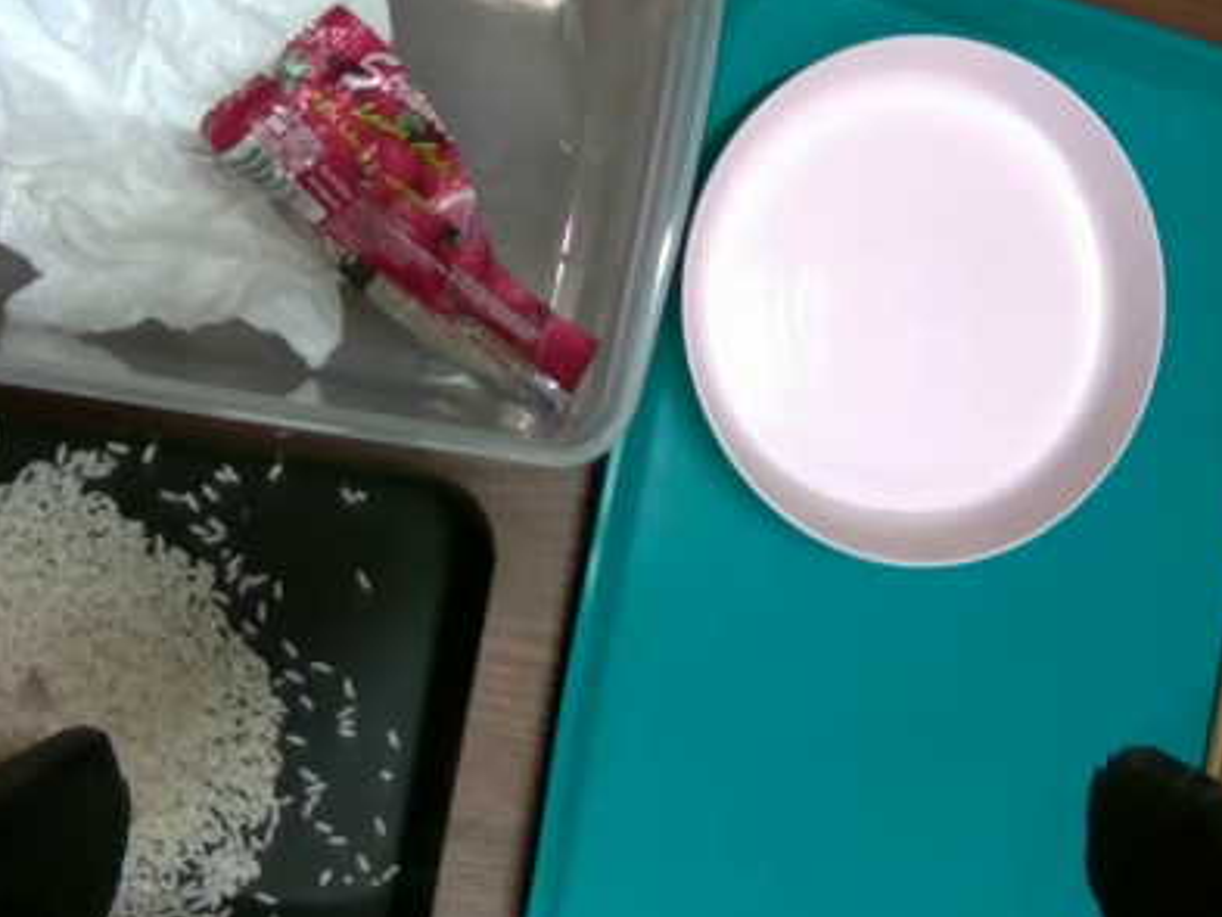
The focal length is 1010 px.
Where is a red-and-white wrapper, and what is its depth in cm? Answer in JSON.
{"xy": [331, 132], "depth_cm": 29.3}
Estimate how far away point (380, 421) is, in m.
0.319
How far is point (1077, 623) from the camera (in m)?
0.400
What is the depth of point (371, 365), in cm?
33.1
